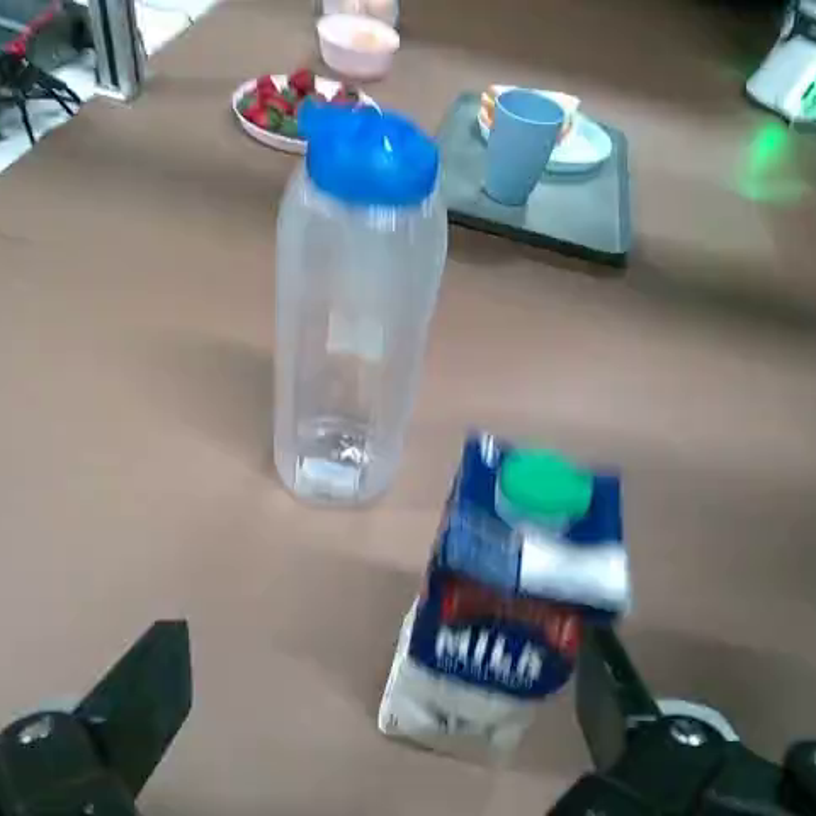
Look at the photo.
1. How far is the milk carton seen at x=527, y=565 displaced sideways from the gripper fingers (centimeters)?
4.5 right
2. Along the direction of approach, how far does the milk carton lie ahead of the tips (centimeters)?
8.3
